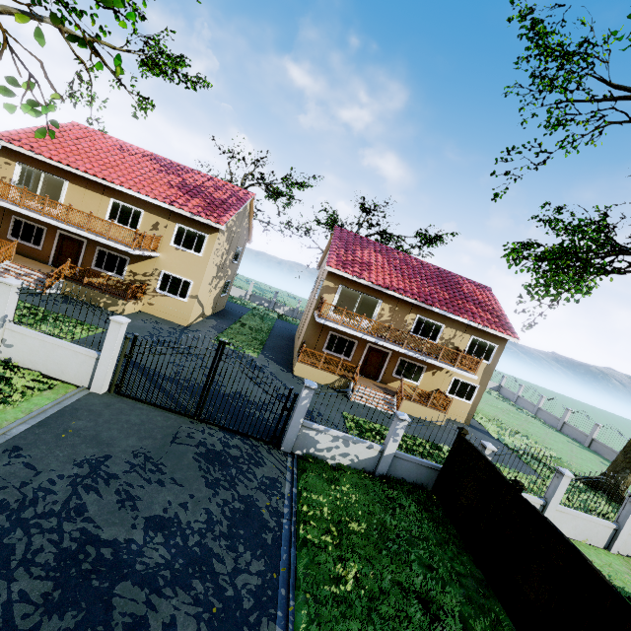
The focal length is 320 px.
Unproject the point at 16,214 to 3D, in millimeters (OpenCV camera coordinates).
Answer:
(-17709, -5981, 18672)

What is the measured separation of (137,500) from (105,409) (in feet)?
12.0

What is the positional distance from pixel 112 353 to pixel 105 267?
1232 cm

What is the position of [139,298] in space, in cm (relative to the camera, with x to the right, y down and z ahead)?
(-1082, -106, 1939)

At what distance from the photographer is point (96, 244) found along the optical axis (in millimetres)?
19125

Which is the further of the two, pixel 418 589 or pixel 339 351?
pixel 339 351

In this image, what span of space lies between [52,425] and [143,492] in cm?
319

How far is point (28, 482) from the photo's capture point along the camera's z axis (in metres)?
6.29

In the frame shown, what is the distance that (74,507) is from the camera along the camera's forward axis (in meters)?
6.14

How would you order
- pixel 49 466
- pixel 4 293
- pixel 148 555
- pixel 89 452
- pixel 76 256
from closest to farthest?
pixel 148 555
pixel 49 466
pixel 89 452
pixel 4 293
pixel 76 256

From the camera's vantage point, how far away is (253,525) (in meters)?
7.27

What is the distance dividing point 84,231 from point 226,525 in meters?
16.4

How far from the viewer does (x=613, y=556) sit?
1160 cm

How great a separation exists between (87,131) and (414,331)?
26488 mm

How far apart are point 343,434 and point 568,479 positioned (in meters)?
8.32

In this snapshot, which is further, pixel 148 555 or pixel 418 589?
pixel 418 589

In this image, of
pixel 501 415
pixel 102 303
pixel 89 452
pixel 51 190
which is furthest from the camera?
pixel 501 415

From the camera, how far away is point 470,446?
1020cm

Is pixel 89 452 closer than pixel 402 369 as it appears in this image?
Yes

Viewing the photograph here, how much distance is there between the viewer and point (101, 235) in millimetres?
16281

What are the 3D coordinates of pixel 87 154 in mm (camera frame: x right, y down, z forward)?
(-14005, -9891, 19359)

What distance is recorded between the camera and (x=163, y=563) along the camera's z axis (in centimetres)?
575

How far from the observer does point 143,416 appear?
964 cm
